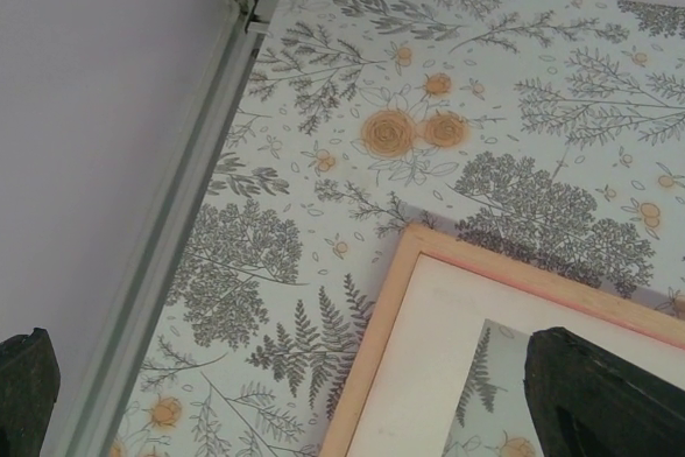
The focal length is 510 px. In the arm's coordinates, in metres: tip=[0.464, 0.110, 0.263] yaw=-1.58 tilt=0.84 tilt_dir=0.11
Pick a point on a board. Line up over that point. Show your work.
Board: at (456, 285)
Going straight down, the gripper lands at: (343, 377)
Error right in the picture ≈ 0.075 m
Error up in the picture ≈ 0.055 m
Picture right, in the arm's axes = (cos(yaw), sin(yaw)) = (cos(-1.58), sin(-1.58)) = (-0.009, -1.000)
Picture up, in the arm's axes = (-sin(yaw), cos(yaw)) = (1.000, -0.009)
Move = error right * picture right + error up * picture up = 0.075 * (-0.009, -1.000) + 0.055 * (1.000, -0.009) = (0.054, -0.075) m
Target = tip + move = (0.464, 0.110) + (0.054, -0.075) = (0.518, 0.035) m
Length of the move = sqrt(0.054^2 + (-0.075)^2) = 0.092 m
Lined up already (within 0.02 m)? 0.092 >= 0.02, so no
